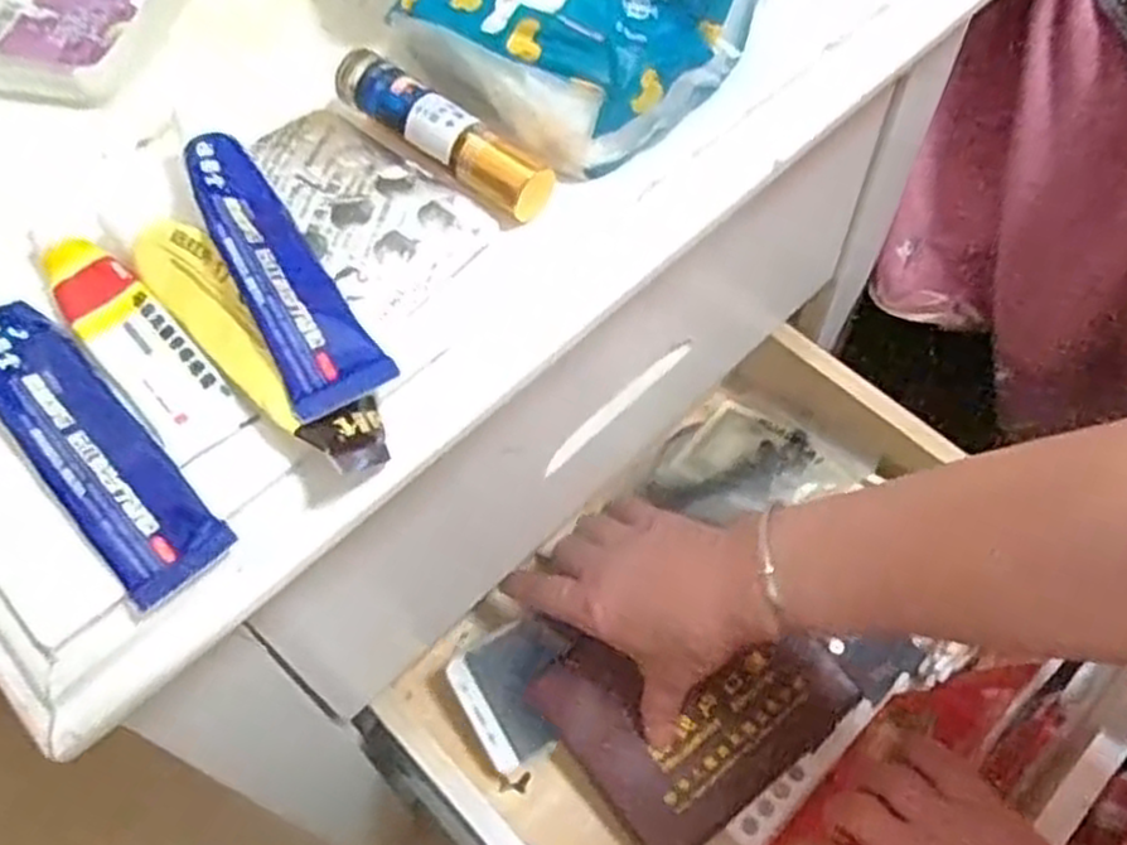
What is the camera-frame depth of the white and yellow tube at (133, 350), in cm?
26.9
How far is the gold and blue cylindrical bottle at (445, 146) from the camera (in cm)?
30.0
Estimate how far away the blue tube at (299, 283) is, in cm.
26.9
